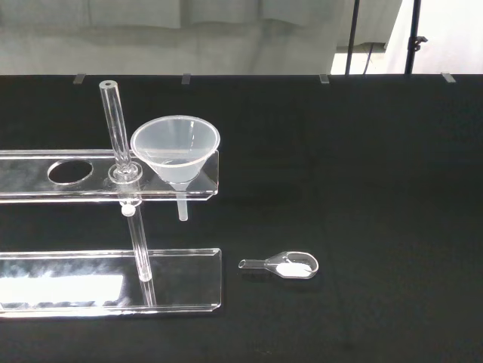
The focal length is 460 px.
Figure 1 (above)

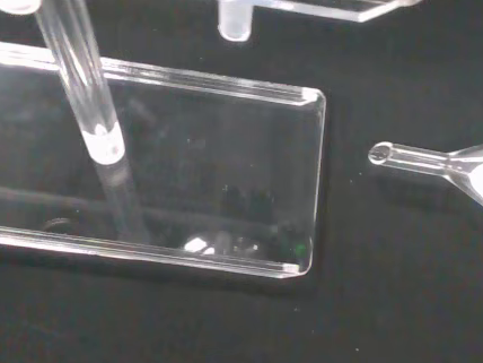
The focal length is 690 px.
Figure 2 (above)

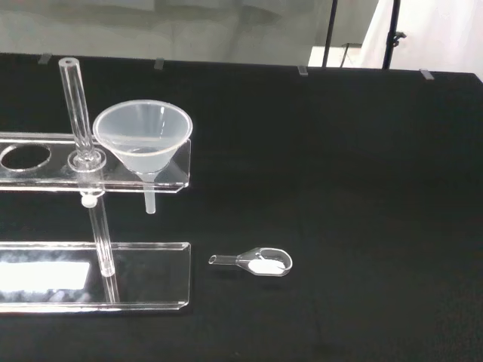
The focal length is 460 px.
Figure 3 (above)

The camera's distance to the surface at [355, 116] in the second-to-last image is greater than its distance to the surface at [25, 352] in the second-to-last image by 5.3cm.
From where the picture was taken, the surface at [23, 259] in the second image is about 30.7cm away.
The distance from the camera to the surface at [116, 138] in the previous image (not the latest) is 30.8cm.
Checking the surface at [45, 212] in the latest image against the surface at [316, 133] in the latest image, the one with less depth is the surface at [45, 212] in the latest image.
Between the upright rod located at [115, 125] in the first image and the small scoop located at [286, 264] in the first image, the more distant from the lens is the small scoop.
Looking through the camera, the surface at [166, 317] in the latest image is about 53.0cm away.
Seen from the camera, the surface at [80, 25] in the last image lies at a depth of 121.4cm.
